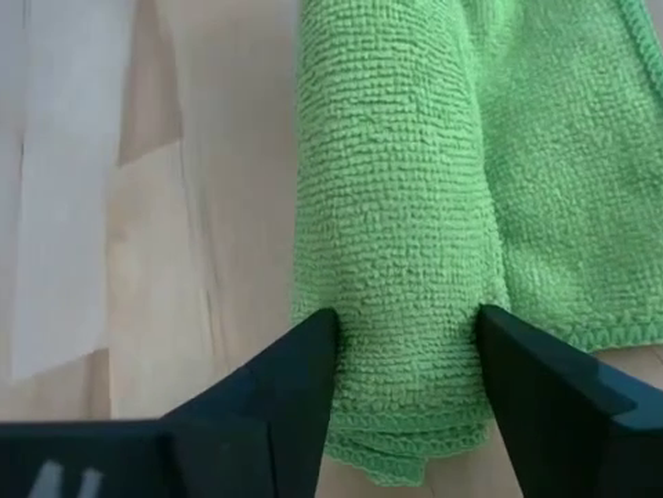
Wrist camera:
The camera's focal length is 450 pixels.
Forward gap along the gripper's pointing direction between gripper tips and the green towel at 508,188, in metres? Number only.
0.040
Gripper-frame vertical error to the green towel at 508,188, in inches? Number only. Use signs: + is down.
-1.0
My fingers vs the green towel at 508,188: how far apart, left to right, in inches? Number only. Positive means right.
+1.3
